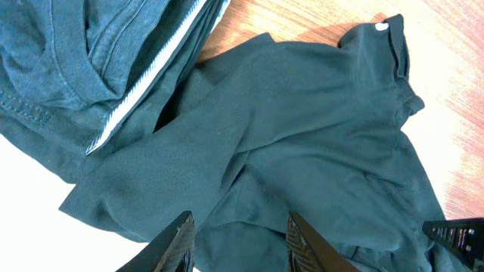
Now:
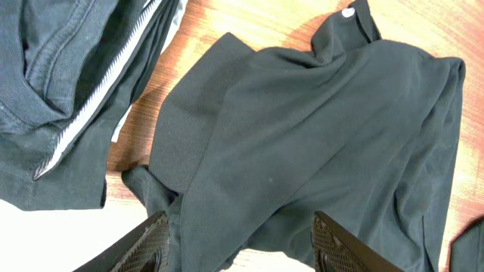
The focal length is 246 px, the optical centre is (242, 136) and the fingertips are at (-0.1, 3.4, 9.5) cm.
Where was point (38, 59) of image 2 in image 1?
[101, 38]
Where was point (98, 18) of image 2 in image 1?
[157, 3]
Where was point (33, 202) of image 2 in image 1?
[79, 176]
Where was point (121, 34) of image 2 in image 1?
[173, 21]
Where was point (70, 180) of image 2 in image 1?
[115, 158]
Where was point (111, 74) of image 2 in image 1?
[160, 59]
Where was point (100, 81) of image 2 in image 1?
[148, 65]
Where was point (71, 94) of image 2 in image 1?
[125, 75]
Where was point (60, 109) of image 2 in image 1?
[113, 90]
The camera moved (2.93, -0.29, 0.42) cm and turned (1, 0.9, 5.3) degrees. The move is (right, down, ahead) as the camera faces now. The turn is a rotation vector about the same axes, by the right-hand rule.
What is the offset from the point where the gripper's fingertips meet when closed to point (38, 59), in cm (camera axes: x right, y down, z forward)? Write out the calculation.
Match in image 1: (101, 38)
Lens distortion: small
Corrected for the turn = (101, 38) rotated by (-1, -0.9, -5.3) degrees = (88, 56)
Parallax in x = 88 - 38 = 50 px
Pixels from centre = 88 - 242 = -154 px
Depth = (focal length * move right - pixels from centre * move ahead) / parallax = (246 * 2.93 - (-154) * 0.42) / 50 = (720.78 - (-64.68)) / 50 = 785.46 / 50 = 15.7 cm
Right of the camera: about -13.2 cm
Down from the camera: about -5.0 cm
From the fingertips = (right, down, depth) - fingertips = (-13.2, -5.0, 15.7) - (-0.1, 3.4, 9.5) = (-13.1, -8.4, 6.2) cm
Between the fingers? no
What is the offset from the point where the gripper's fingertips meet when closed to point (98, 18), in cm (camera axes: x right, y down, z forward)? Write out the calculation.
Match in image 1: (157, 3)
Lens distortion: small
Corrected for the turn = (157, 3) rotated by (-1, -0.9, -5.3) degrees = (142, 16)
Parallax in x = 142 - 98 = 44 px
Pixels from centre = 142 - 242 = -100 px
Depth = (focal length * move right - pixels from centre * move ahead) / parallax = (246 * 2.93 - (-100) * 0.42) / 44 = (720.78 - (-42)) / 44 = 762.78 / 44 = 17.3 cm
Right of the camera = (x - centre x) * depth / focal length = (98 - 242) * 17.3 / 246 = -10.1 cm
Down from the camera = (y - centre y) * depth / focal length = (18 - 136) * 17.3 / 246 = -8.3 cm
From the fingertips = (right, down, depth) - fingertips = (-10.1, -8.3, 17.3) - (-0.1, 3.4, 9.5) = (-10.0, -11.7, 7.8) cm
Between the fingers? no
